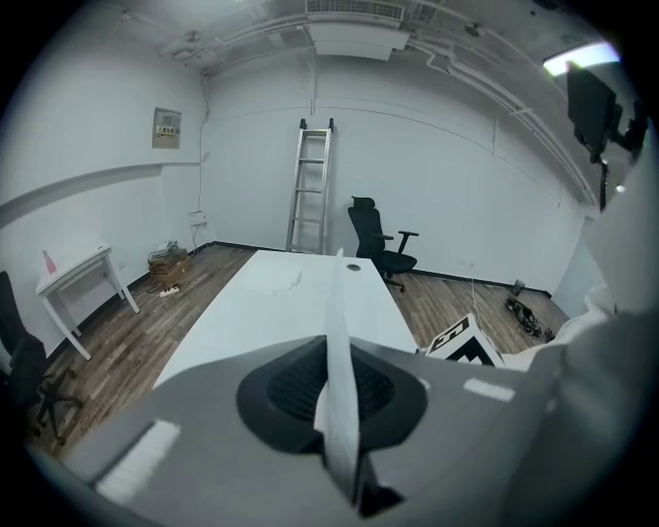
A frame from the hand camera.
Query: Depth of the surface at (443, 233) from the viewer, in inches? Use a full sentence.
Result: The z-distance from the camera to the surface at (443, 233) is 68.6 inches.
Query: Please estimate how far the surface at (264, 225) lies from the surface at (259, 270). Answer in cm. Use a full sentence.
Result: The distance from the surface at (264, 225) to the surface at (259, 270) is 163.7 centimetres.
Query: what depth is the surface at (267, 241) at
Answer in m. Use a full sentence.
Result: The camera sees the surface at (267, 241) at a depth of 2.116 metres.
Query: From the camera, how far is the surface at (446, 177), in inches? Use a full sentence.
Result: Measured from the camera, the surface at (446, 177) is 57.0 inches away.
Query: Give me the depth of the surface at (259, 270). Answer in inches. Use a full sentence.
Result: From the viewpoint of this photo, the surface at (259, 270) is 22.7 inches away.
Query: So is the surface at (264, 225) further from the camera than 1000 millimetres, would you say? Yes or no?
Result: yes
